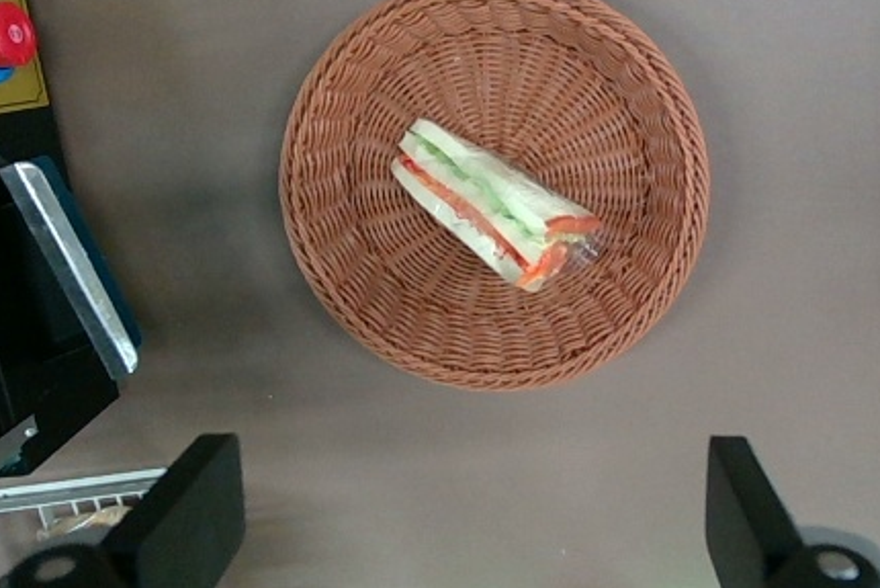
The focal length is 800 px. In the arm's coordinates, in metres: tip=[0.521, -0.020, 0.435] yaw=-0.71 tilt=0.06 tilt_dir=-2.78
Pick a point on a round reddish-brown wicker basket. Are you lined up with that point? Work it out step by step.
Round reddish-brown wicker basket: at (518, 60)
Where the gripper would land: (536, 139)
Error right in the picture ~ -0.012 m
Error up in the picture ~ 0.056 m
Picture right, in the arm's axes = (cos(yaw), sin(yaw)) = (cos(-0.71), sin(-0.71)) = (0.758, -0.652)
Picture up, in the arm's axes = (-sin(yaw), cos(yaw)) = (0.652, 0.758)
Move = error right * picture right + error up * picture up = -0.012 * (0.758, -0.652) + 0.056 * (0.652, 0.758) = (0.027, 0.050) m
Target = tip + move = (0.521, -0.020) + (0.027, 0.050) = (0.548, 0.030) m
Distance to move = sqrt(0.027**2 + 0.050**2) = 0.057 m
Lined up (within 0.02 m)? 0.057 >= 0.02, so no
